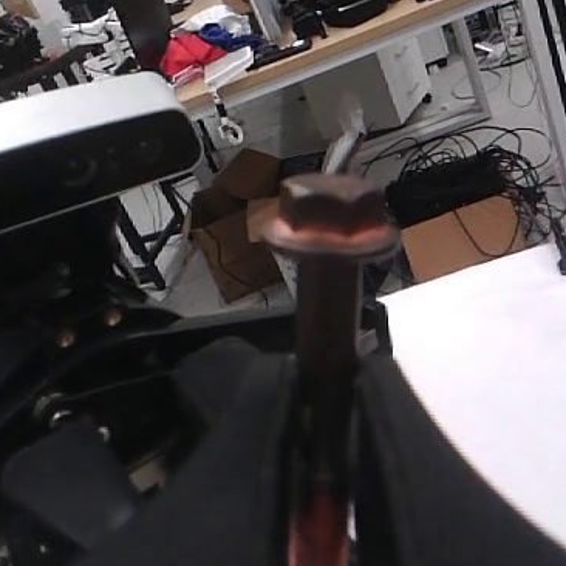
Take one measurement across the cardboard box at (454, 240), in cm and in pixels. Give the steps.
True span: about 29.2 cm
Edges: (409, 255), (516, 220)
Span in the image = sqrt((516 - 409)^2 + (255 - 220)^2) = 113 px
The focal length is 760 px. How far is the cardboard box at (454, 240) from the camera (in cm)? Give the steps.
Distance = focal length * true span / span in the image = 760 * 29.2 / 113 = 196.4 cm
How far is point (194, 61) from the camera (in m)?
1.86
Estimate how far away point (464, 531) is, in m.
0.07
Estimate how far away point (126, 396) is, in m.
0.18
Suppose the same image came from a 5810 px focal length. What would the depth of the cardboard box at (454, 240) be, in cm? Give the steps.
Distance = focal length * true span / span in the image = 5810 * 29.2 / 113 = 1501.3 cm
